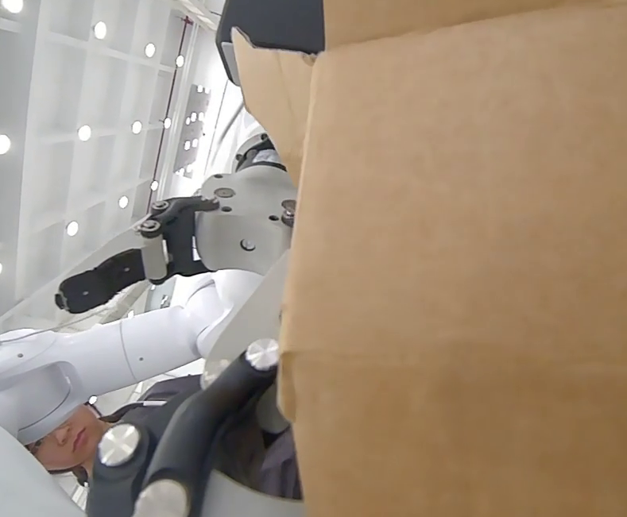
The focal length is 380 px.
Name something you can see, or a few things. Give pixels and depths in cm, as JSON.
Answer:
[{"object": "carton", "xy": [545, 281], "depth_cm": 5.1}]

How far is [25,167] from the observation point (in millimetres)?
4570

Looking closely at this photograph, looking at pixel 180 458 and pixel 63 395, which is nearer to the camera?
pixel 180 458

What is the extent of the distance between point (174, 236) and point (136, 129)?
7.23 metres

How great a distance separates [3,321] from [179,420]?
6280mm

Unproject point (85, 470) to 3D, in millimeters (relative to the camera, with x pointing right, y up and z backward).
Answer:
(-471, -435, -768)

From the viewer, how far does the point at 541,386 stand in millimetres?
50

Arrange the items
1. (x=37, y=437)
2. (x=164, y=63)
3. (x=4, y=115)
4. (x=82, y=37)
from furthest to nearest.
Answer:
(x=164, y=63) > (x=82, y=37) > (x=4, y=115) > (x=37, y=437)

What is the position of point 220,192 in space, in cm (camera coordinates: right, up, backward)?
(-5.4, 3.7, -21.2)

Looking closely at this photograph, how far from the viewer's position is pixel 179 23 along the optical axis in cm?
661.1

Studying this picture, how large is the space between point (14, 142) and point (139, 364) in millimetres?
5407

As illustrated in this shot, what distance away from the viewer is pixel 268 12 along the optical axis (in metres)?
0.15

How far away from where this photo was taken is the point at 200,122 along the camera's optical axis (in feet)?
23.12

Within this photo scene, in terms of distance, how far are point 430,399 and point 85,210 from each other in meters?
6.89

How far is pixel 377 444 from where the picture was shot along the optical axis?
0.184ft

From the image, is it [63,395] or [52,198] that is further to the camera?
[52,198]

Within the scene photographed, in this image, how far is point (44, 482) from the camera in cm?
35.6

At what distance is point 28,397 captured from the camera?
45.3cm
